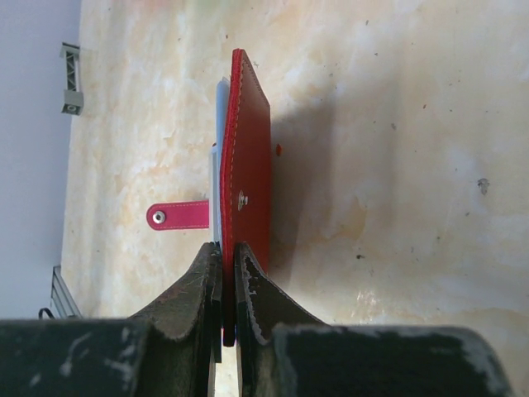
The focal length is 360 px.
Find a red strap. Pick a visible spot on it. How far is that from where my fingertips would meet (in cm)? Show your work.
Where the fingertips would meet: pixel (228, 250), depth ≈ 14.9 cm
Red strap: pixel (169, 215), depth ≈ 25.3 cm
Forward = object depth − fingertip depth = 25.3 − 14.9 = 10.4 cm
Right of the fingertips ≈ -4.5 cm
Down from the fingertips ≈ -1.0 cm
Total distance = √(forward² + right² + down²) = √(10.4² + (-4.5)² + (-1.0)²) = 11.4 cm
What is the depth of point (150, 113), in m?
0.380
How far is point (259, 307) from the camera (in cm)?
8.2
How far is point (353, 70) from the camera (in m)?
0.175
